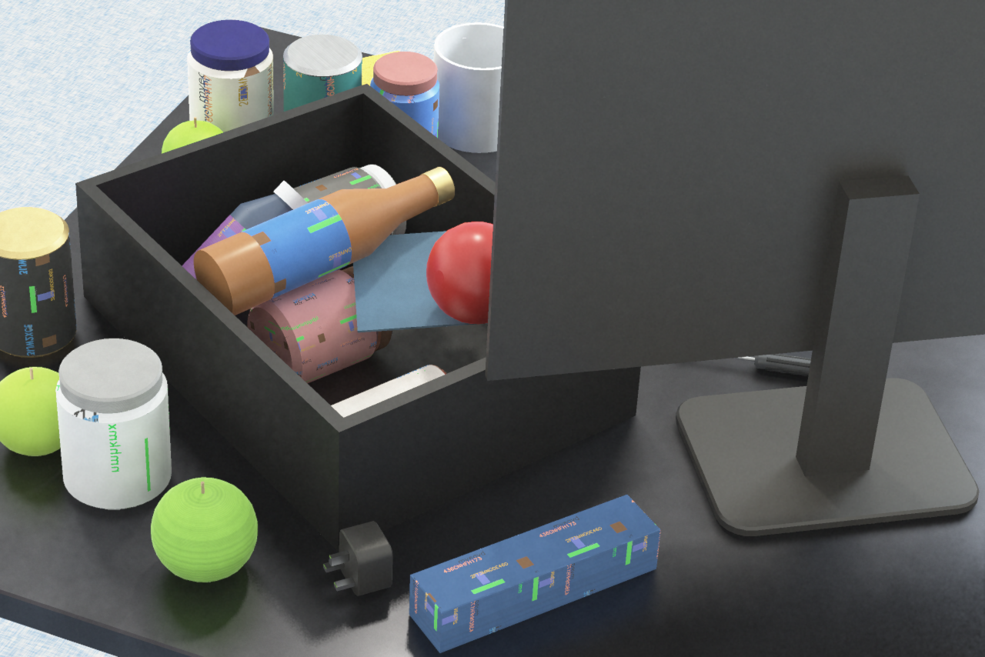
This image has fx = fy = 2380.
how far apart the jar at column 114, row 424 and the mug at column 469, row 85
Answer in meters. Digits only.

0.61

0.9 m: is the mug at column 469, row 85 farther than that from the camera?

Yes.

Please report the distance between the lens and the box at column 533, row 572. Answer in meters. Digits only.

1.78

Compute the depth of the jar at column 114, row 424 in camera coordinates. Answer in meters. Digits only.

1.82

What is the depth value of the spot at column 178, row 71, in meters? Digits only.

4.10

